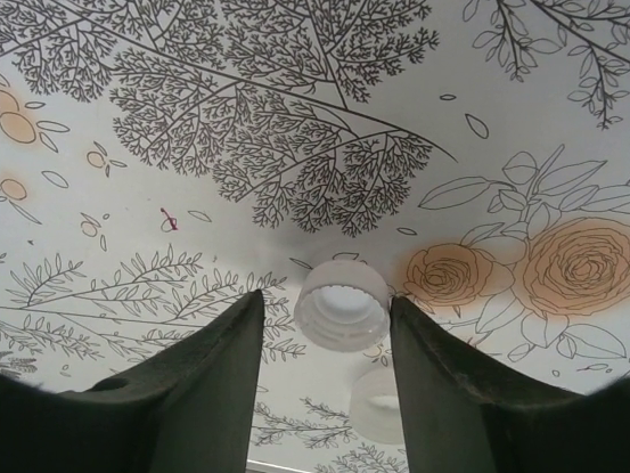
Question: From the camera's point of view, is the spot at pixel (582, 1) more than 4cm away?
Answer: yes

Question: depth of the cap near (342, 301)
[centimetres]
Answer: 14.8cm

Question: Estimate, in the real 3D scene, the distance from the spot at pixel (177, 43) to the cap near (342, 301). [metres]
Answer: 0.089m

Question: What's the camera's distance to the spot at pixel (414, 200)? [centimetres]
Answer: 13.2cm

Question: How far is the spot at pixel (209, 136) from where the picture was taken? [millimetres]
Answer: 131mm

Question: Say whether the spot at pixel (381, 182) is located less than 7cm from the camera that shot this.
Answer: no

